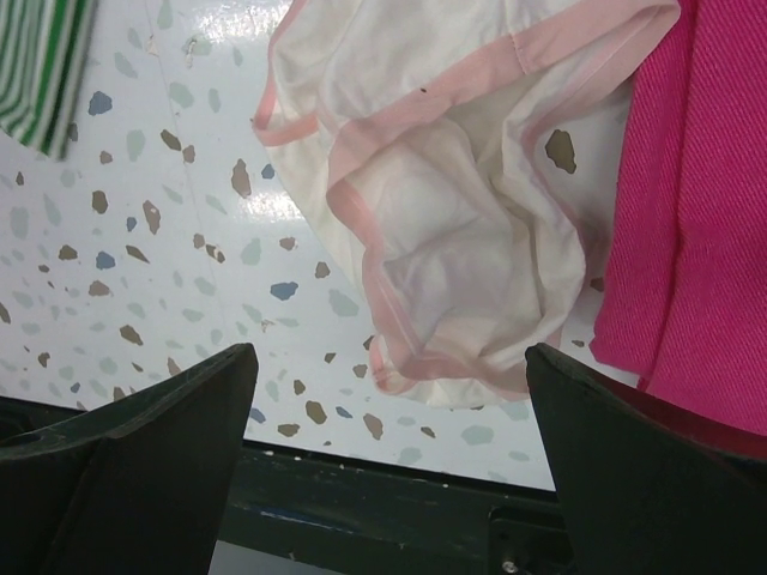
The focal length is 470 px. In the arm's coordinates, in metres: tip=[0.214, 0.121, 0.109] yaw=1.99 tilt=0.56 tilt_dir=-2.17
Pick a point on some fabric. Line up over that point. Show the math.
Fabric: pixel (400, 131)
Spot straight below the gripper: (425, 295)
Gap right in the image: about -0.012 m
Gap up in the image: about 0.063 m
Image right, in the arm's axes = (cos(yaw), sin(yaw)) = (cos(1.99), sin(1.99)) = (-0.407, 0.913)
Image up, in the arm's axes = (-sin(yaw), cos(yaw)) = (-0.913, -0.407)
Move = gap right * image right + gap up * image up = -0.012 * (-0.407, 0.913) + 0.063 * (-0.913, -0.407) = (-0.053, -0.037) m
New position = tip + move = (0.214, 0.121) + (-0.053, -0.037) = (0.161, 0.084) m
Length of the move = sqrt((-0.053)^2 + (-0.037)^2) = 0.065 m
Lined up before moving (within 0.02 m)? 0.065 >= 0.02, so no
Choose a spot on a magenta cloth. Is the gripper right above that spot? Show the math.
Magenta cloth: pixel (683, 316)
Spot straight below the gripper: (425, 295)
Gap right in the image: about 0.098 m
Gap up in the image: about -0.002 m
Image right, in the arm's axes = (cos(yaw), sin(yaw)) = (cos(1.99), sin(1.99)) = (-0.407, 0.913)
Image up, in the arm's axes = (-sin(yaw), cos(yaw)) = (-0.913, -0.407)
Move = gap right * image right + gap up * image up = 0.098 * (-0.407, 0.913) + (-0.002) * (-0.913, -0.407) = (-0.038, 0.090) m
New position = tip + move = (0.214, 0.121) + (-0.038, 0.090) = (0.176, 0.211) m
Length of the move = sqrt((-0.038)^2 + 0.090^2) = 0.098 m
Lined up (within 0.02 m)? 0.098 >= 0.02, so no
